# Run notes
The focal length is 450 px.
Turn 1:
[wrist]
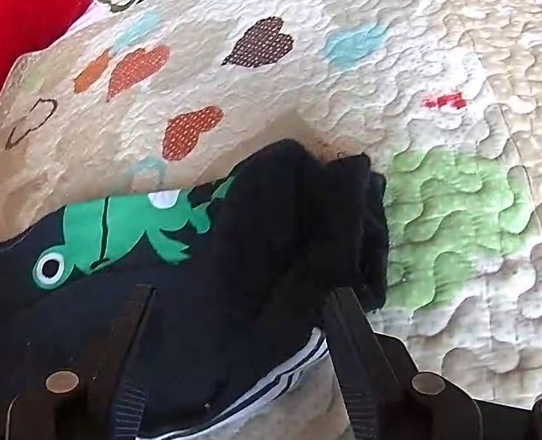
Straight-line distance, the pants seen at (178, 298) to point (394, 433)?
13.6 centimeters.
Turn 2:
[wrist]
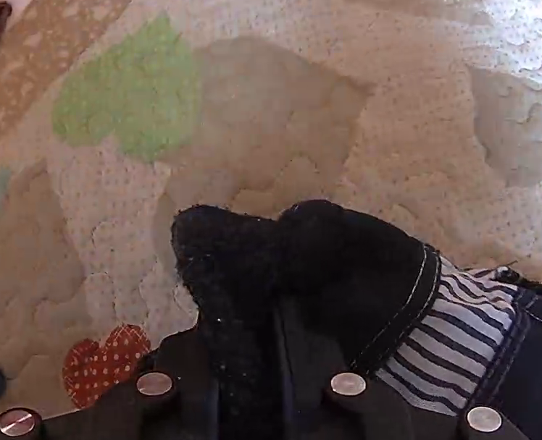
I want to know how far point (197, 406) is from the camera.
8.0 centimeters.
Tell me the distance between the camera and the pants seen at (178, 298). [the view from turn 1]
19.3 centimeters.
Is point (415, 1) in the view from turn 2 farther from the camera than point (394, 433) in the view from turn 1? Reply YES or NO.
YES.
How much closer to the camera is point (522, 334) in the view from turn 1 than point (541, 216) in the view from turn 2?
3.2 centimeters.
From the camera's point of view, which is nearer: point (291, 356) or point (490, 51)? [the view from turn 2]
Point (291, 356).
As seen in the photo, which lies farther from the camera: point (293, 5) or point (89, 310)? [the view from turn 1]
Point (293, 5).
